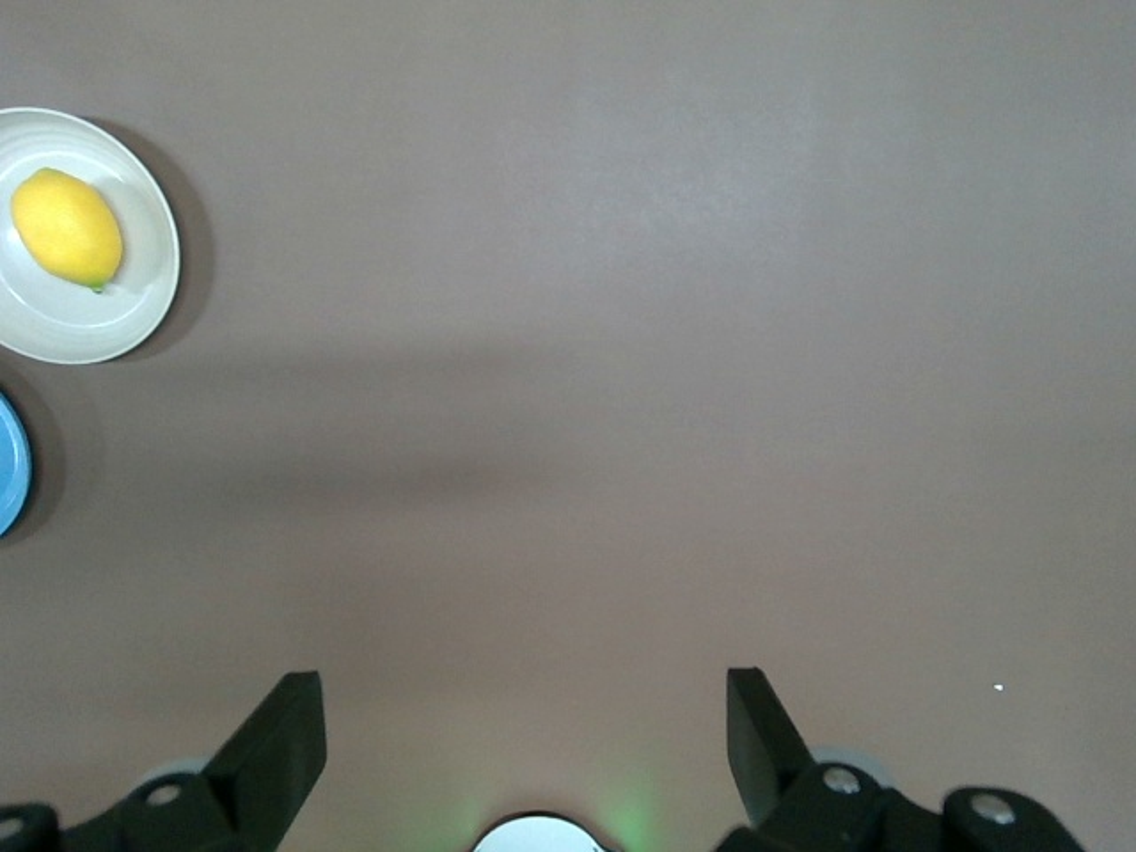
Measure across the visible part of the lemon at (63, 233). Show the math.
Physical span ≈ 6.5 cm
Edges: (34, 256), (106, 201)
Span in pixels = √((106 − 34)² + (256 − 201)²) = 91 px
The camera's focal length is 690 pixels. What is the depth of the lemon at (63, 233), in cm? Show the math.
Depth = focal length × physical span / span in pixels = 690 × 6.5 / 91 = 49.3 cm
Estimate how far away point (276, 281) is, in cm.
57.5
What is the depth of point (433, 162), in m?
0.557
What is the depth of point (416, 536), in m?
0.622
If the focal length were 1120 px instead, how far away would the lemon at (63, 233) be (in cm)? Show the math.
Depth = focal length × physical span / span in pixels = 1120 × 6.5 / 91 = 80.0 cm
